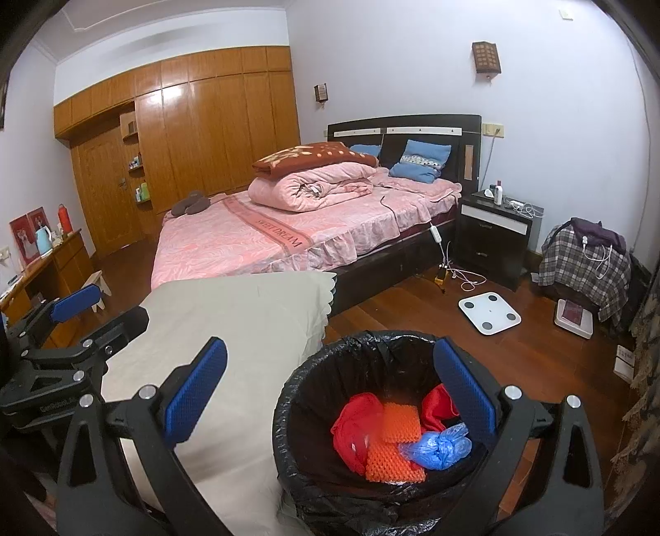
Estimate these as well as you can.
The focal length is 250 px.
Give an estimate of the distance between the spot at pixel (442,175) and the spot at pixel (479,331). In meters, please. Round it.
Roughly 1.16 meters
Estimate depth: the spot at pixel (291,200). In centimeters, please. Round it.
Roughly 129 centimeters
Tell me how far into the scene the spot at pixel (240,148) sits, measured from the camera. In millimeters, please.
Roughly 2990 millimeters
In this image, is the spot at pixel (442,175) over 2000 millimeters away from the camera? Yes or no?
No
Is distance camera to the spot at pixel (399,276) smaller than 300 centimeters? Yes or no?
Yes
